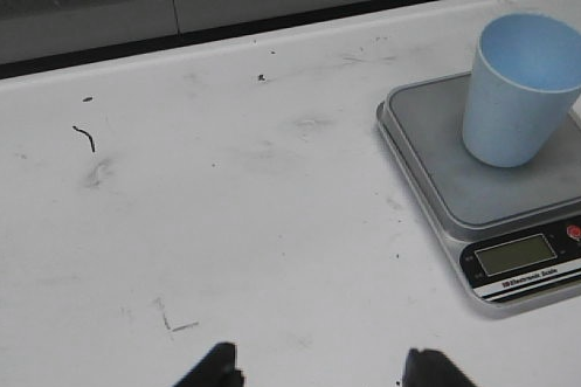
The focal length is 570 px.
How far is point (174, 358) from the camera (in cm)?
36.4
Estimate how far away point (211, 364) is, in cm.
10.9
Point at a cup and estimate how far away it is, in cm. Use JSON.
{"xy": [534, 63], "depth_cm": 39.6}
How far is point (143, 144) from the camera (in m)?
0.459
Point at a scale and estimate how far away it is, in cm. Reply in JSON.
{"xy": [534, 234], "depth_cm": 40.7}
